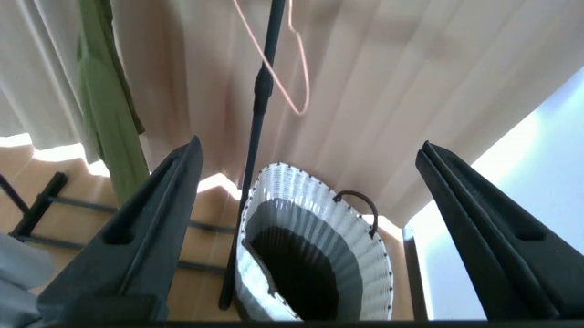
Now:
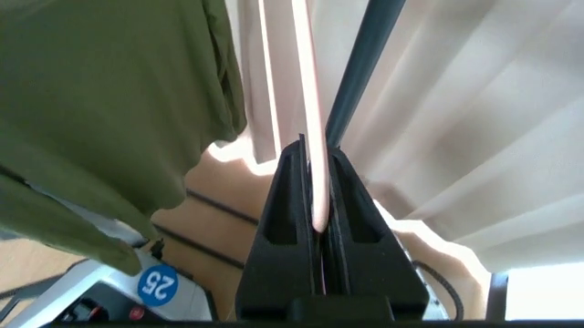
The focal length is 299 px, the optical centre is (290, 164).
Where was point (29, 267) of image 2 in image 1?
out of view
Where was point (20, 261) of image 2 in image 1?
out of view
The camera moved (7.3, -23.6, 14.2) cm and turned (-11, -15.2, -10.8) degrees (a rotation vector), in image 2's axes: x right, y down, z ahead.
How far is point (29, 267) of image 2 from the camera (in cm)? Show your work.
Same point in image 1: out of view, so can't triangulate
Depth by eye: about 99.5 cm
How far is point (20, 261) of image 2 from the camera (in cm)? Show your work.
Same point in image 1: out of view, so can't triangulate
Depth by eye: about 100.0 cm
